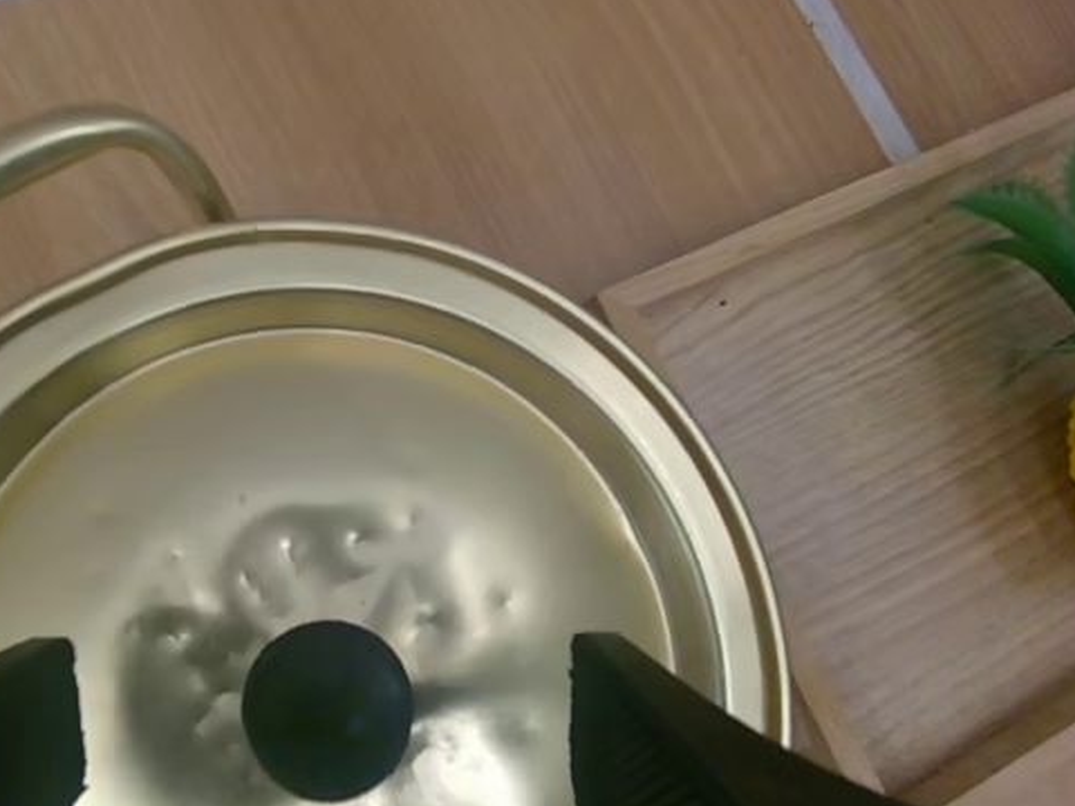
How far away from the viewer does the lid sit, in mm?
155 mm
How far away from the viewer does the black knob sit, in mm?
123 mm
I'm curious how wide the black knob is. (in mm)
25 mm
